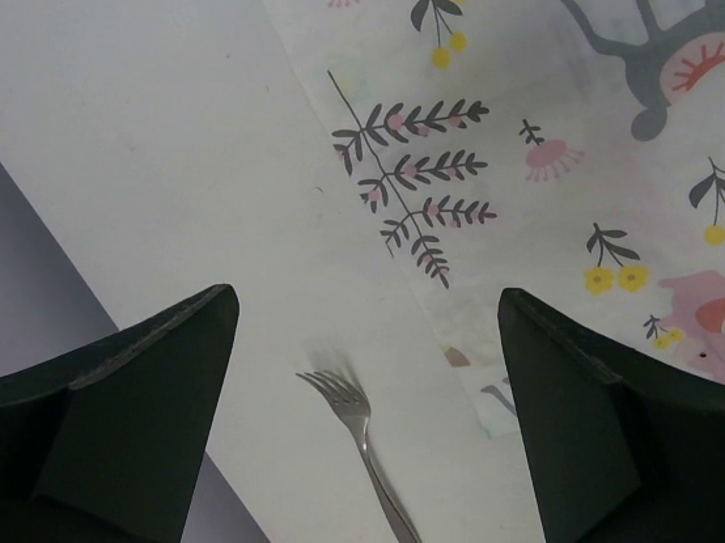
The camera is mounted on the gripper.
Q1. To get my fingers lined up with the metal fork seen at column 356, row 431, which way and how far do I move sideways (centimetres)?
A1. 1.4 left

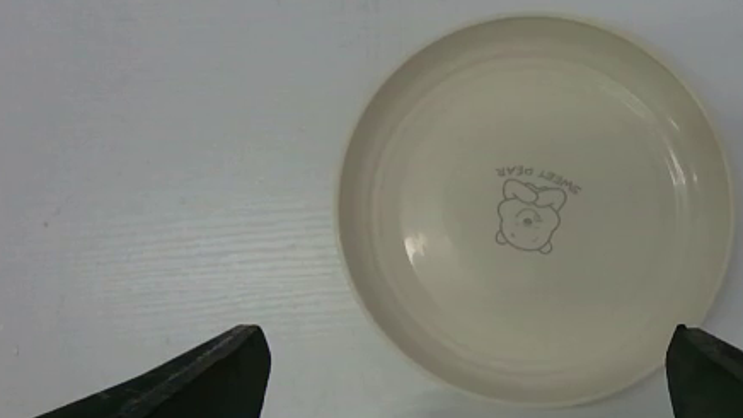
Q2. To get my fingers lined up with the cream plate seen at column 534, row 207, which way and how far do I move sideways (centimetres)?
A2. 3.6 right

